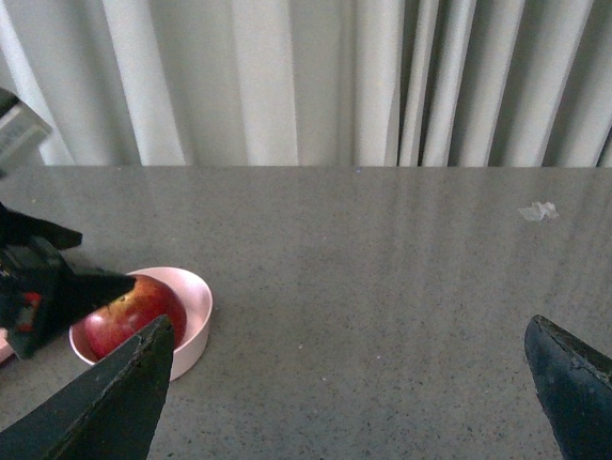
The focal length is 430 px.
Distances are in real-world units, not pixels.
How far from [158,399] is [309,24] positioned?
0.59 m

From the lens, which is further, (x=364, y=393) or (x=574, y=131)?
(x=574, y=131)

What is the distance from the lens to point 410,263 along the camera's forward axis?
49.3 centimetres

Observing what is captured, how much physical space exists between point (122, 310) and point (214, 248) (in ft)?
0.65

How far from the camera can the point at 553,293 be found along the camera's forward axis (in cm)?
44.6

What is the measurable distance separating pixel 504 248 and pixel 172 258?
1.321ft

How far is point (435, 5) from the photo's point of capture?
0.55 metres

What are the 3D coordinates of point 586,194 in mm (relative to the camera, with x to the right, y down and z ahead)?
(424, -54, 628)

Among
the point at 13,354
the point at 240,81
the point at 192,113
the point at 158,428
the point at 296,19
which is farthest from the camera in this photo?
the point at 192,113

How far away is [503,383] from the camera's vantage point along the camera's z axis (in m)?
0.35

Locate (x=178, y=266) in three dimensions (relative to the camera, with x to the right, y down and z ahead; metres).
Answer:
(-0.147, 0.043, 0.494)

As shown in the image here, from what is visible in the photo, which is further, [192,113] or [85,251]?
[192,113]

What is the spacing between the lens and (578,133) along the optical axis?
662mm

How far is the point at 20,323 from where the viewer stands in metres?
0.24

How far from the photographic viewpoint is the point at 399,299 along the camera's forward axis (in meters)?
0.44

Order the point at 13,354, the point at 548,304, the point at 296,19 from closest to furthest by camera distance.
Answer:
the point at 13,354 → the point at 548,304 → the point at 296,19

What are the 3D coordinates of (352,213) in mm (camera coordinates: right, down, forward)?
(65, -23, 588)

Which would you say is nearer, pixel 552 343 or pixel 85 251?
pixel 552 343

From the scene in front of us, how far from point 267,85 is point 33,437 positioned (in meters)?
0.63

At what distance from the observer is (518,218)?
1.878 ft

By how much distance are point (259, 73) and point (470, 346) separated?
0.47 meters

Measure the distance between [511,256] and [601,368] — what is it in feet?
1.53

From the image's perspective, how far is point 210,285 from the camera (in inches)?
18.34
